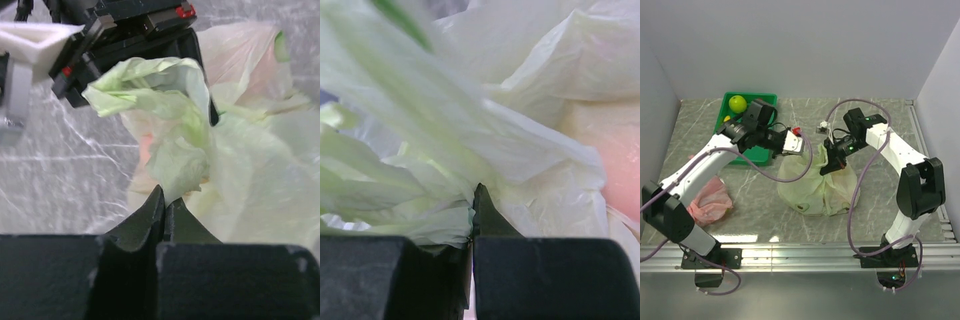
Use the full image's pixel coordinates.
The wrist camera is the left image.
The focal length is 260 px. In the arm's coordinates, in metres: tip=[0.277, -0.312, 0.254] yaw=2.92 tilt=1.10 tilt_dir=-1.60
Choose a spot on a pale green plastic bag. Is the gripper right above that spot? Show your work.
Pale green plastic bag: pixel (267, 172)
Where the gripper would land: (236, 202)
Offset right in the image ≈ 0.050 m
Offset up in the image ≈ 0.024 m
Image right, in the arm's axes = (cos(yaw), sin(yaw)) = (cos(2.92), sin(2.92)) = (-0.976, 0.220)
Image up, in the arm's axes = (-sin(yaw), cos(yaw)) = (-0.220, -0.976)
Move = offset right × image right + offset up × image up = 0.050 × (-0.976, 0.220) + 0.024 × (-0.220, -0.976) = (-0.054, -0.012) m
Target = tip + move = (0.277, -0.312) + (-0.054, -0.012) = (0.223, -0.324) m
Distance to move = √((-0.054)² + (-0.012)²) = 0.055 m
Lined up (within 0.02 m)? 0.055 ≥ 0.02, so no
